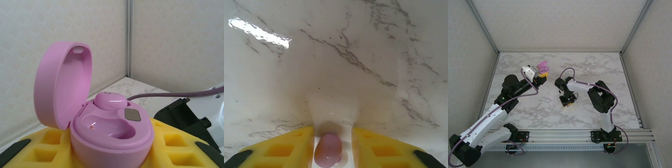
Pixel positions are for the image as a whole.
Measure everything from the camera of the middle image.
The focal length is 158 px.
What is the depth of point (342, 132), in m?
0.092
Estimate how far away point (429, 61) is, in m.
0.063
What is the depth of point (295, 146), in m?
0.067
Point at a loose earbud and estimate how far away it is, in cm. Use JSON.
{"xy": [328, 149], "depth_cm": 8.5}
